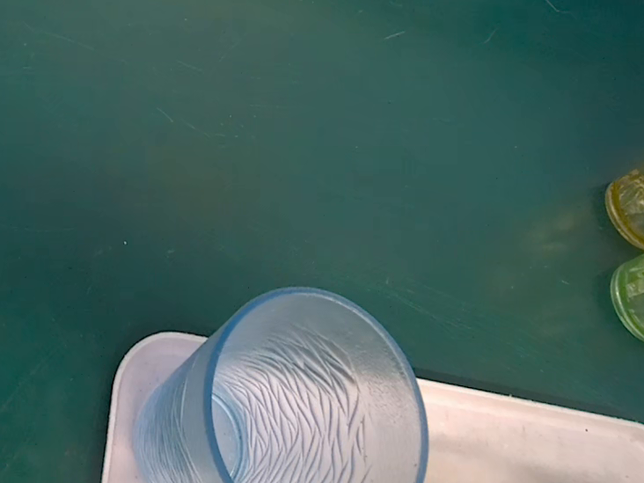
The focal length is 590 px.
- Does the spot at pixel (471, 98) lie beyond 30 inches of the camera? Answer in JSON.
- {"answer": false}
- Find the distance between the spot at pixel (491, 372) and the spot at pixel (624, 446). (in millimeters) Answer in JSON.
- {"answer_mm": 100}
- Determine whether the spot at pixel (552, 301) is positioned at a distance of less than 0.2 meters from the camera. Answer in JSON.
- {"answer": false}
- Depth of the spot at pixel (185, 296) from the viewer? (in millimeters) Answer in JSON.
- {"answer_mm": 345}
